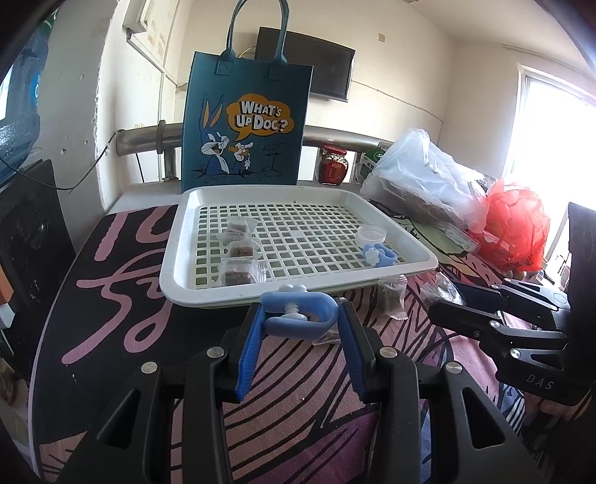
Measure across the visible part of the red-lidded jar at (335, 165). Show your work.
True size ≈ 8.5 cm
Edge pixels: (316, 163), (348, 167)
Size in pixels = √((348 − 316)² + (167 − 163)²) = 32 px
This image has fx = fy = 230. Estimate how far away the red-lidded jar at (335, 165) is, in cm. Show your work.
Depth = focal length × true size ÷ size in pixels = 230 × 8.5 ÷ 32 = 61.1 cm
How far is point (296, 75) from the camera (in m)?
0.373
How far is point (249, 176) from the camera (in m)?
0.461
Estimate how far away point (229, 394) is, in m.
0.063
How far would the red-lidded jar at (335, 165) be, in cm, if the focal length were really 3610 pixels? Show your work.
Depth = focal length × true size ÷ size in pixels = 3610 × 8.5 ÷ 32 = 958.9 cm
